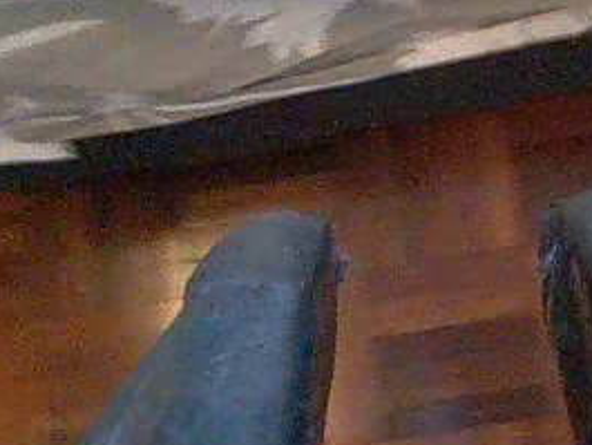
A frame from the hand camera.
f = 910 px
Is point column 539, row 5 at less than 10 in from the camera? nope
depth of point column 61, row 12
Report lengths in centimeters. It's roughly 41.9 cm from the lens.
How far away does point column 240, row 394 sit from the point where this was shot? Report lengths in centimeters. 6.4 cm or so.
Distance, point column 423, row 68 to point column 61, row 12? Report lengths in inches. About 8.2 in apart.
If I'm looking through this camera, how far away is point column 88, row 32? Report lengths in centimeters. 44.0 cm, roughly.
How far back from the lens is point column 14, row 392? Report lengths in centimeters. The depth is 72.0 cm.
